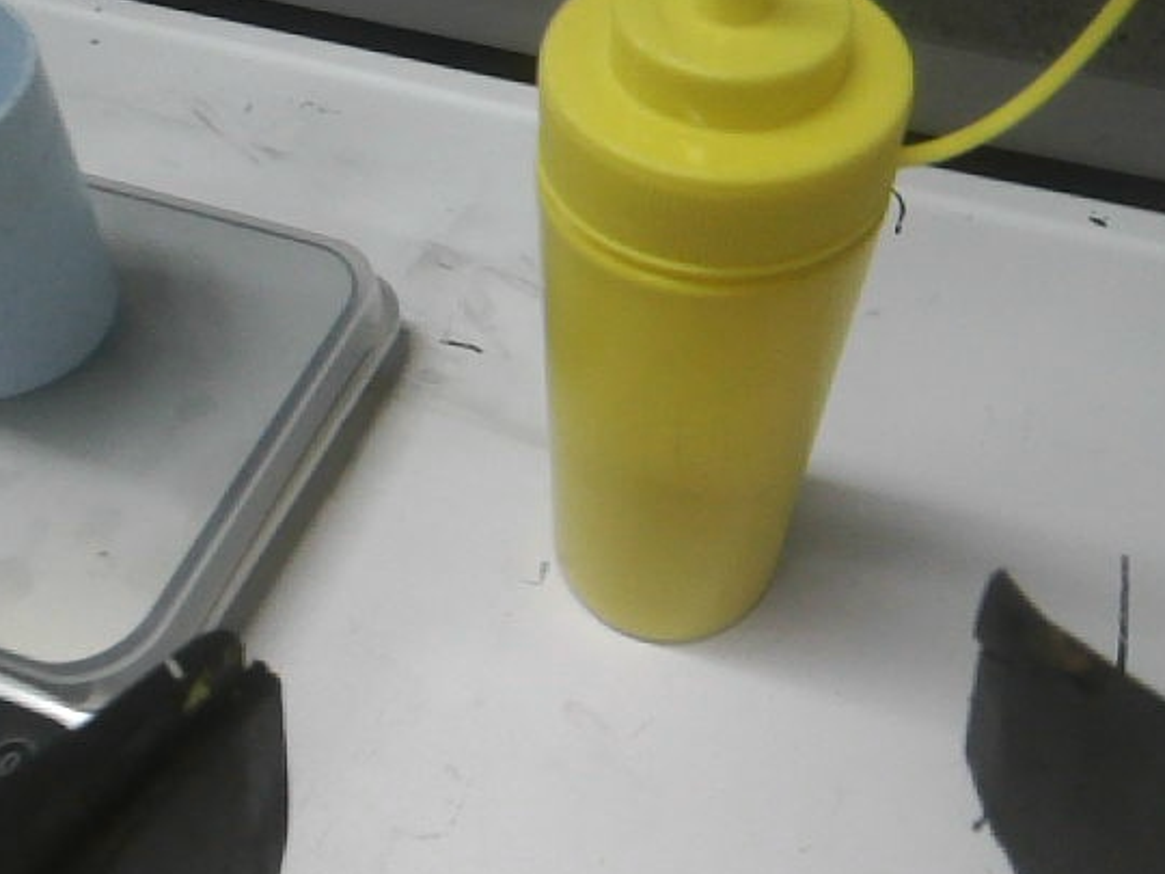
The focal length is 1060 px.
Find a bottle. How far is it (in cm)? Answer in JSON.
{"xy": [725, 89], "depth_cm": 15.5}
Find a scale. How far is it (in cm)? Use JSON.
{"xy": [98, 510], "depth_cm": 26.6}
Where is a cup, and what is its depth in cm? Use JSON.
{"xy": [16, 294], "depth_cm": 25.6}
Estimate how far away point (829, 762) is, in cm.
26.6
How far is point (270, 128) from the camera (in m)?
0.407
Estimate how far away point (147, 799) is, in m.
0.088
